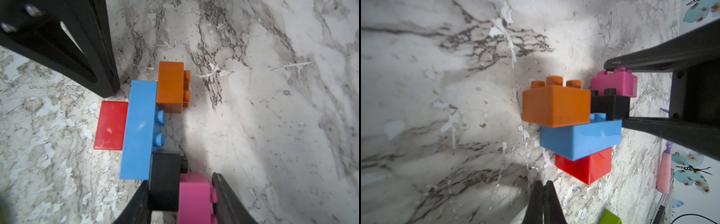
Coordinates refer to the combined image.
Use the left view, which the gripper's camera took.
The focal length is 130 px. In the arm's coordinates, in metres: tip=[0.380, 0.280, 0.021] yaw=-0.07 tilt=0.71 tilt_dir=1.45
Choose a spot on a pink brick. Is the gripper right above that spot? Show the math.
Pink brick: at (194, 195)
Going straight down, the gripper lands at: (181, 182)
Error right in the picture ≈ 0.006 m
Error up in the picture ≈ -0.001 m
Picture right, in the arm's axes = (cos(yaw), sin(yaw)) = (cos(-0.07), sin(-0.07)) = (0.998, -0.070)
Picture up, in the arm's axes = (-sin(yaw), cos(yaw)) = (0.070, 0.998)
Move = error right * picture right + error up * picture up = 0.006 * (0.998, -0.070) + (-0.001) * (0.070, 0.998) = (0.006, -0.001) m
New position = tip + move = (0.380, 0.280) + (0.006, -0.001) = (0.386, 0.279) m
Length of the move = sqrt(0.006^2 + (-0.001)^2) = 0.006 m
Lined up (within 0.02 m)? 0.006 < 0.02, so yes
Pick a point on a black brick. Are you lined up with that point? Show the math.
Black brick: at (164, 184)
Going straight down, the gripper lands at: (181, 182)
Error right in the picture ≈ -0.011 m
Error up in the picture ≈ 0.004 m
Picture right, in the arm's axes = (cos(yaw), sin(yaw)) = (cos(-0.07), sin(-0.07)) = (0.998, -0.070)
Picture up, in the arm's axes = (-sin(yaw), cos(yaw)) = (0.070, 0.998)
Move = error right * picture right + error up * picture up = -0.011 * (0.998, -0.070) + 0.004 * (0.070, 0.998) = (-0.011, 0.005) m
New position = tip + move = (0.380, 0.280) + (-0.011, 0.005) = (0.369, 0.285) m
Length of the move = sqrt((-0.011)^2 + 0.005^2) = 0.012 m
Lined up (within 0.02 m)? 0.012 < 0.02, so yes
